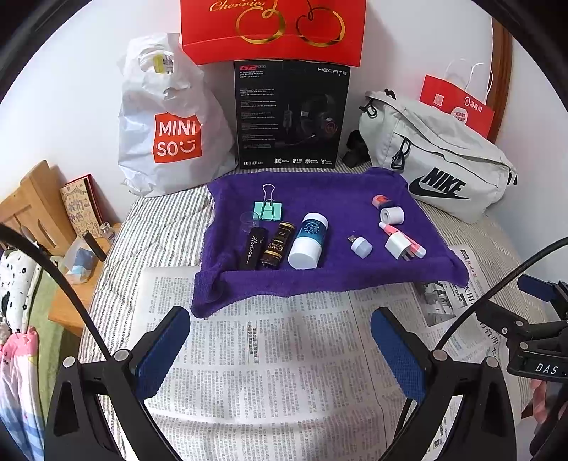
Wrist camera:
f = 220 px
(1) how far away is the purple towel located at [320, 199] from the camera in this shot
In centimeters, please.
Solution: The z-distance from the camera to the purple towel located at [320, 199] is 36.3 centimeters.
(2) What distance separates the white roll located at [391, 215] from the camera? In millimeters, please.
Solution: Measured from the camera, the white roll located at [391, 215] is 307 millimeters away.
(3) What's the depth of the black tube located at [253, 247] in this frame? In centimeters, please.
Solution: Measured from the camera, the black tube located at [253, 247] is 27.6 centimeters away.
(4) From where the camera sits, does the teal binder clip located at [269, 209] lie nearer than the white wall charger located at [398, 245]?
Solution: No.
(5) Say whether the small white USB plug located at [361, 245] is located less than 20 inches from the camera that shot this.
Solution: Yes.
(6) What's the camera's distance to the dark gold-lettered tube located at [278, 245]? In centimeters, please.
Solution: Along the camera's viewing axis, the dark gold-lettered tube located at [278, 245] is 28.0 centimeters out.
